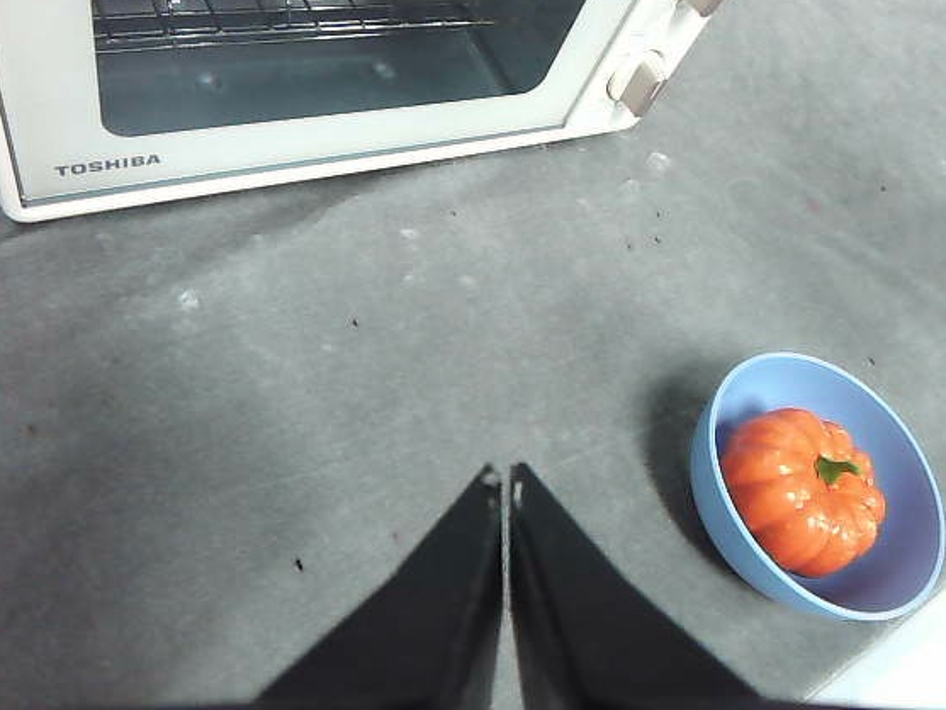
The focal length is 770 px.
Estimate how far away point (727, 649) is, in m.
0.38
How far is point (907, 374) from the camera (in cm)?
53.0
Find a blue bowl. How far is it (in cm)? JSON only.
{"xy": [885, 583], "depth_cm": 38.0}
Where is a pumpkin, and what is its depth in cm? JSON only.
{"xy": [809, 501], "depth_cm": 36.9}
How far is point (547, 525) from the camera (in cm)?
9.7
